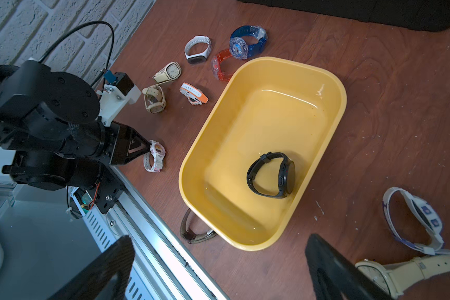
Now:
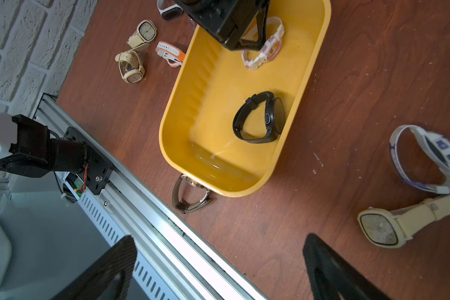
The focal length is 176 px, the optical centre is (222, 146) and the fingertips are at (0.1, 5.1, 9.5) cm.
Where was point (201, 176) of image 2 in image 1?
[212, 219]
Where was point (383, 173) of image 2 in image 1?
[377, 228]
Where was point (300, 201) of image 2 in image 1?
[301, 245]
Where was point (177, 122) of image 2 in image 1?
[196, 161]
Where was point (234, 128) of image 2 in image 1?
[247, 179]
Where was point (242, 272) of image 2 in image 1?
out of view
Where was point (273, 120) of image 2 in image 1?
[285, 181]
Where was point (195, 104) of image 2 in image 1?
[214, 146]
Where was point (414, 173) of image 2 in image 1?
[404, 231]
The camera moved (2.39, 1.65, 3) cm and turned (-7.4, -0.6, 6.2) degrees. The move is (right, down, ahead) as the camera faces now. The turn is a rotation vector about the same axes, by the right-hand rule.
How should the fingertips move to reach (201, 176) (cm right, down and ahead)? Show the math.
Match in image 1: (212, 219)
Lens distortion: small
With the camera's turn undone = (212, 219) rotated by (7.4, 0.6, -6.2) degrees = (221, 194)
Shift in x = 221 - 201 = 20 px
Pixels from centre = 221 - 222 = -1 px
Depth = (focal length · move right - pixels from centre · move ahead) / shift = (176 · 2.39 - (-1) · 3) / 20 = (420.64 - (-3)) / 20 = 423.64 / 20 = 21.2 cm
Right of the camera ≈ -2.5 cm
Down from the camera ≈ 3.3 cm
From the fingertips = (right, down, depth) - fingertips = (-2.5, 3.3, 21.2) - (0.1, 5.1, 9.5) = (-2.6, -1.8, 11.7) cm
Between the fingers? no
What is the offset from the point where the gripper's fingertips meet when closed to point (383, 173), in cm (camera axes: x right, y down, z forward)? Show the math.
Match in image 1: (377, 228)
Lens distortion: small, but non-square pixels can throw off triangulation
Depth ≈ 19.6 cm
Right of the camera ≈ 18.1 cm
Down from the camera ≈ 2.9 cm
From the fingertips = (right, down, depth) - fingertips = (18.1, 2.9, 19.6) - (0.1, 5.1, 9.5) = (18.0, -2.2, 10.1) cm
Between the fingers? no
